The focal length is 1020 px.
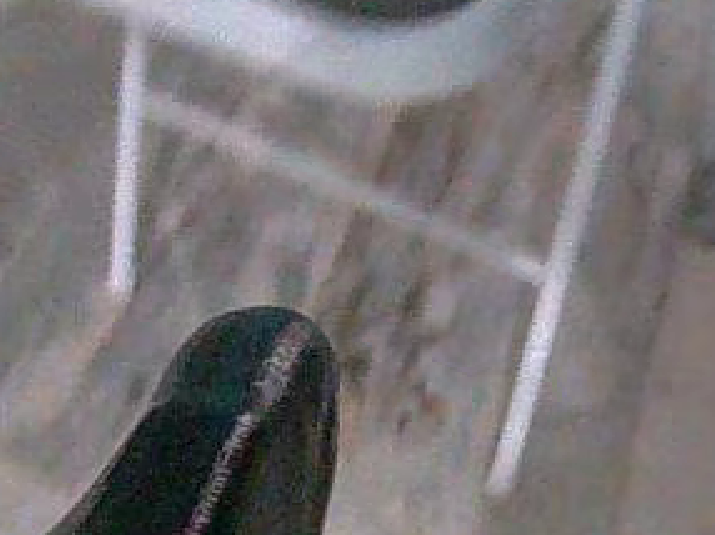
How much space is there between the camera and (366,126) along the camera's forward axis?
1.084 m

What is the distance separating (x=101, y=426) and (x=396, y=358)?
0.838ft

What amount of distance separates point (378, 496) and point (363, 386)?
10.5 cm

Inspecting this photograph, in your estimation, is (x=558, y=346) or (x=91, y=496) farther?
(x=558, y=346)

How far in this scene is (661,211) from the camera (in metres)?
0.949

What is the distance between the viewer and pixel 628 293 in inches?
35.40

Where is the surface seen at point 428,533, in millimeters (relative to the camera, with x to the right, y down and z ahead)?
(56, 210, 794)

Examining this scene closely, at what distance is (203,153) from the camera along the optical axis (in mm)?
1089

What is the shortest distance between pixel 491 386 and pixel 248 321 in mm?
783

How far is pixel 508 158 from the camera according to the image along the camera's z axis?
3.351ft

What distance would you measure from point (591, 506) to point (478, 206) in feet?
1.082

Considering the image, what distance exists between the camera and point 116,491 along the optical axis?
0.072 meters

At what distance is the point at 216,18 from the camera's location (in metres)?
0.571

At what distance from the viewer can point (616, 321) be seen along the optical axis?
0.883 metres

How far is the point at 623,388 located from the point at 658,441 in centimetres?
5.7

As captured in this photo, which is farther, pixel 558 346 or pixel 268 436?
pixel 558 346

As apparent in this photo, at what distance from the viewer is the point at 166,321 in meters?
0.959

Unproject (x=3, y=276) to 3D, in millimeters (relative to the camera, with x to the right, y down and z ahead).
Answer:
(-328, 10, 1024)

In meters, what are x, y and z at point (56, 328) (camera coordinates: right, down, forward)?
(-0.268, 0.057, 0.974)

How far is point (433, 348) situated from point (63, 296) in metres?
0.353
